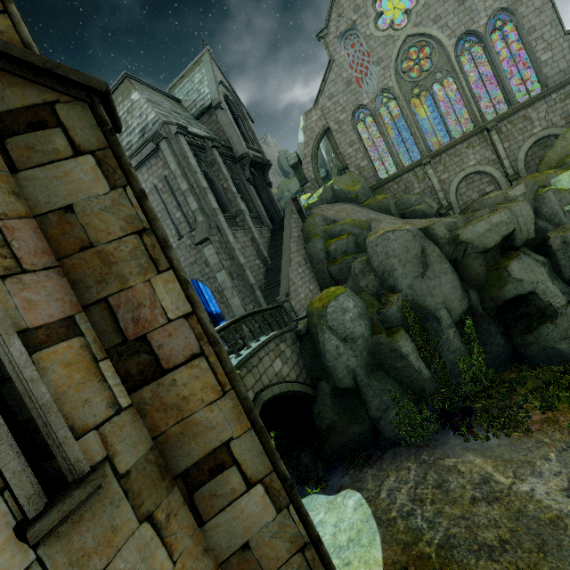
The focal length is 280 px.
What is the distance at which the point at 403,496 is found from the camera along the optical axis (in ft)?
31.8

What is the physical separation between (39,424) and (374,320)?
40.6 feet

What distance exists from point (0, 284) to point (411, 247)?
44.5 feet

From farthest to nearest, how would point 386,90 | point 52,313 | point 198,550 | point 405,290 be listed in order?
1. point 386,90
2. point 405,290
3. point 198,550
4. point 52,313

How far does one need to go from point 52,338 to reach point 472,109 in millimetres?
30383

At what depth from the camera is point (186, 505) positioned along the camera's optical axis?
2.68m

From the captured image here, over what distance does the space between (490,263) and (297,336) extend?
371 inches

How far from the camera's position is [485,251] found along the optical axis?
42.0 feet

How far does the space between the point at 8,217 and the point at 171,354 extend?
176 cm

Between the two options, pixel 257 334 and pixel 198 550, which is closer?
pixel 198 550

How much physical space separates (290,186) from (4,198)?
2065 inches

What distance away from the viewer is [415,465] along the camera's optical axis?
1075 centimetres

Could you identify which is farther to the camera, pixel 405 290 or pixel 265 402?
pixel 405 290

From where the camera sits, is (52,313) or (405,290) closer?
(52,313)

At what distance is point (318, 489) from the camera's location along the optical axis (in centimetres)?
1168

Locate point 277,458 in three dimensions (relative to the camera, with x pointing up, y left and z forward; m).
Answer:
(-1.79, 0.08, 2.95)

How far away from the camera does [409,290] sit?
514 inches

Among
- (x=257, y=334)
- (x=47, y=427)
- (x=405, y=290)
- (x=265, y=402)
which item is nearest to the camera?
(x=47, y=427)

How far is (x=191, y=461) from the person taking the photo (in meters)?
2.73

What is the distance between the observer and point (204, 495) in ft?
8.99

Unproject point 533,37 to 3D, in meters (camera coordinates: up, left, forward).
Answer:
(17.95, -18.02, 20.70)

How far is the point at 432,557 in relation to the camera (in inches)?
292

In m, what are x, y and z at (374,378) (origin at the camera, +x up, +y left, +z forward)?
(-3.92, -3.77, 11.99)
